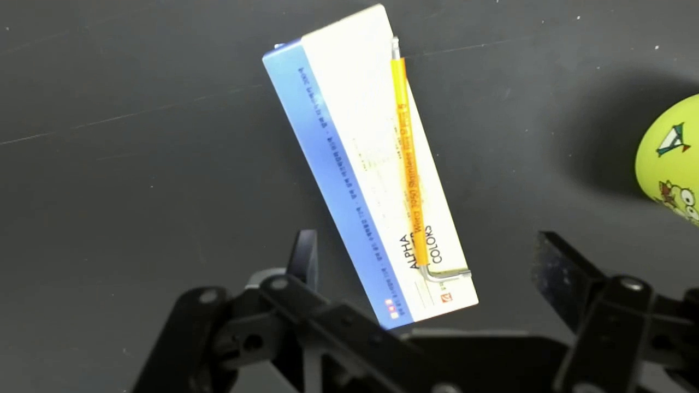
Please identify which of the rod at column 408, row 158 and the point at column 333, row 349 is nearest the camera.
point at column 333, row 349
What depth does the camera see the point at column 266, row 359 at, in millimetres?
116
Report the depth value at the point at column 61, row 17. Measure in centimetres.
26.0
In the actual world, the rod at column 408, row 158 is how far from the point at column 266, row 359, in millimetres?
159
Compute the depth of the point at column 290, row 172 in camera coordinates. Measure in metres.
0.298
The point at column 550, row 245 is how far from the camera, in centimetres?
14.5
